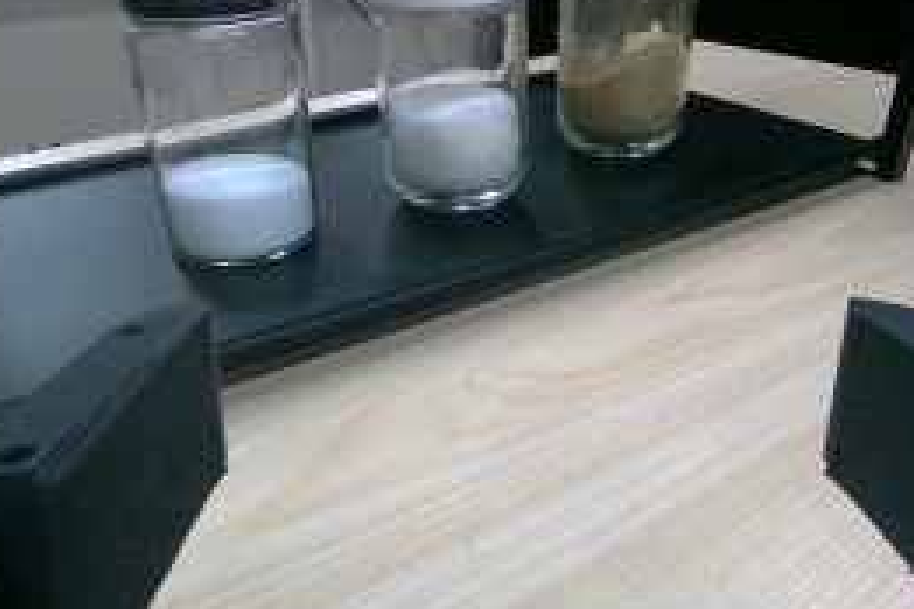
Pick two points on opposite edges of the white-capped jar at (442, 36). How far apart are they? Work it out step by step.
Physical size ≈ 5.5 cm
Endpoints: (381, 39), (528, 34)
Size in pixels = sqrt((528 - 381)^2 + (39 - 34)^2) = 147 px
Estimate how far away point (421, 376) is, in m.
0.228
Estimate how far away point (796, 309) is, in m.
0.255
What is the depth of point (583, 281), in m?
0.276
